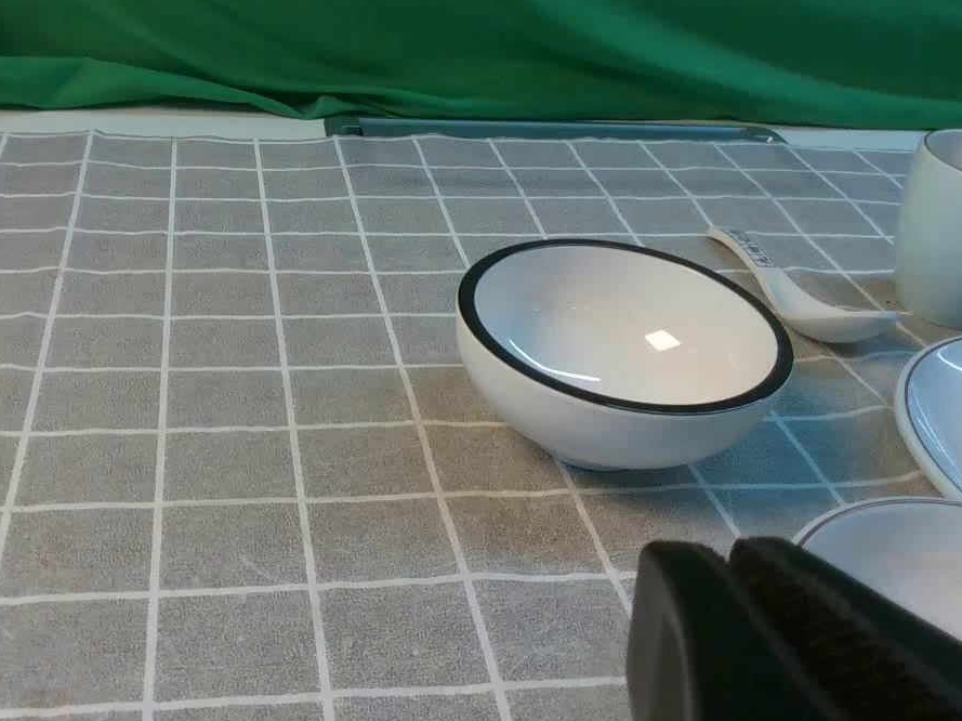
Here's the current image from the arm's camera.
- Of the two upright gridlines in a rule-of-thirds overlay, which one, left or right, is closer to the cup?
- right
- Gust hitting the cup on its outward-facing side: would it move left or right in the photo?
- left
